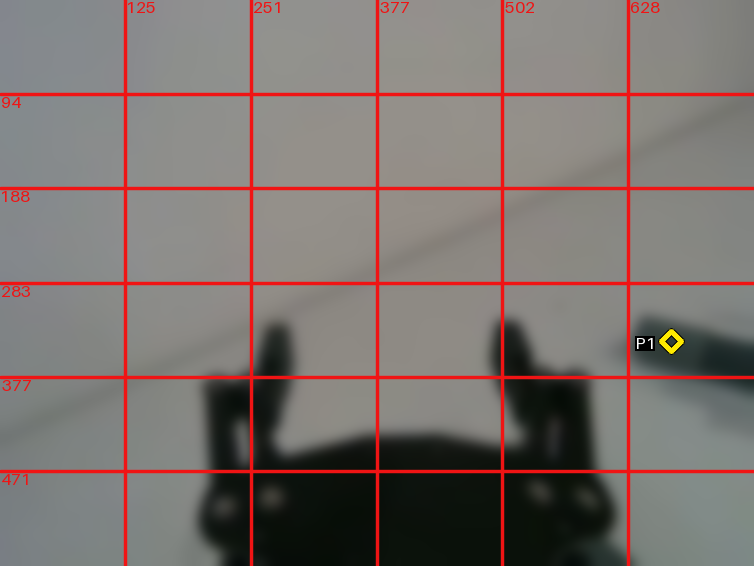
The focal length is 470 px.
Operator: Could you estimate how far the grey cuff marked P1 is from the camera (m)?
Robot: 0.274 m
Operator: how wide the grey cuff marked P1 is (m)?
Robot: 0.026 m
